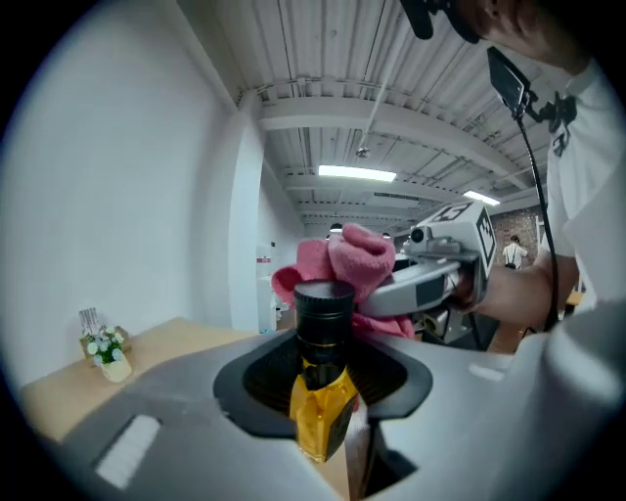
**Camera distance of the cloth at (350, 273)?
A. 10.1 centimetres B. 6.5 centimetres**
A

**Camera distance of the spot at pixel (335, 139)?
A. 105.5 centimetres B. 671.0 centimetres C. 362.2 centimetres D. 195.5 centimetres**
D

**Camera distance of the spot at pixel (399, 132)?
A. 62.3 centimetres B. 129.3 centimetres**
B

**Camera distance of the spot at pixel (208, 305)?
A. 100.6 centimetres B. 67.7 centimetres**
A

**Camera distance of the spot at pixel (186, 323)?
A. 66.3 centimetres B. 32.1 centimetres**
A

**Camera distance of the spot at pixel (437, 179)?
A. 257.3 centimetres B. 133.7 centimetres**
A

